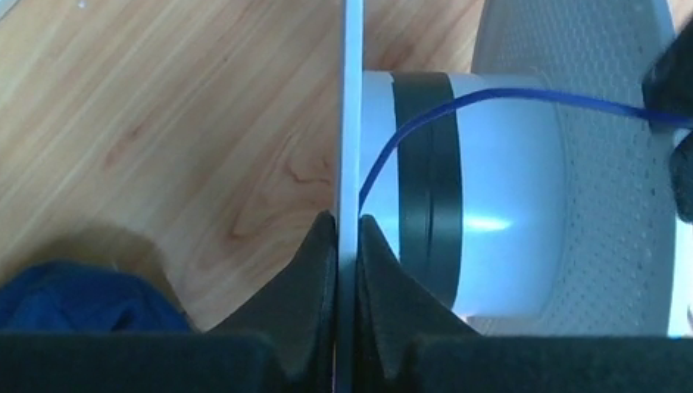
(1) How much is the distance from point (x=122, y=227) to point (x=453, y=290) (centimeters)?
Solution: 18.1 centimeters
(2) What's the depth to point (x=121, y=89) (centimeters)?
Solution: 30.1 centimeters
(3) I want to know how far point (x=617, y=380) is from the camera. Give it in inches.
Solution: 1.3 inches
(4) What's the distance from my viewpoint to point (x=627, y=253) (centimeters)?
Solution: 13.8 centimeters
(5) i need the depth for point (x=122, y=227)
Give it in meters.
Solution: 0.304 meters
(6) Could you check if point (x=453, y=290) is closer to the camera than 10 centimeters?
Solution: No
